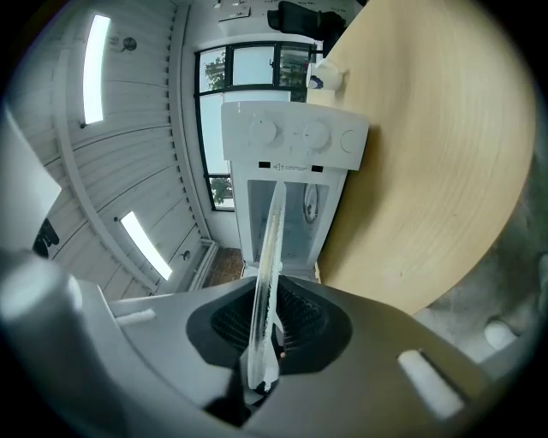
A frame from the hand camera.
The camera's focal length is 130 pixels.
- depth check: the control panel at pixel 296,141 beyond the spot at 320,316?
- yes
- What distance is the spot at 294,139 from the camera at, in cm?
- Estimated at 18.9 cm.
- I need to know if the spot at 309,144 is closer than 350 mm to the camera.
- yes
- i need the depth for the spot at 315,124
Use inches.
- The spot at 315,124 sits about 6.8 in away.
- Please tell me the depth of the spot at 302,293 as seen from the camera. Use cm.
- The depth is 7.6 cm.
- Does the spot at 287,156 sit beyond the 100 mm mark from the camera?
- yes
